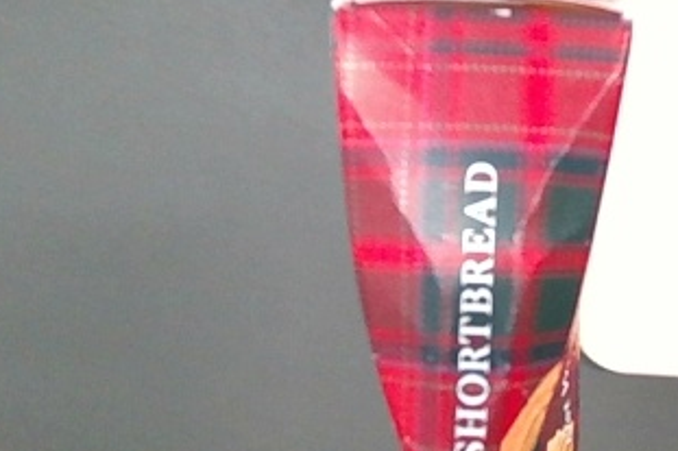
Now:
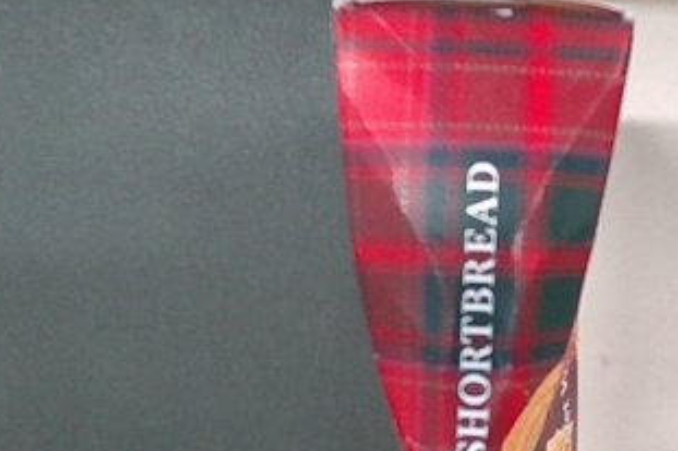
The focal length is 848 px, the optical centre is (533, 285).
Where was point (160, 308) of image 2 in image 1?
hidden
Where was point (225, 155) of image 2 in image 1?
hidden
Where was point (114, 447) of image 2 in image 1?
hidden
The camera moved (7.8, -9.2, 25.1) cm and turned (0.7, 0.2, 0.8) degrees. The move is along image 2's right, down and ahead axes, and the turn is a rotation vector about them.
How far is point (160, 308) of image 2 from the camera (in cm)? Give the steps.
In image 1: hidden, so can't triangulate
Estimated depth ≈ 31.1 cm
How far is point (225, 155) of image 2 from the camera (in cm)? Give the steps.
In image 1: hidden, so can't triangulate
Estimated depth ≈ 30.2 cm
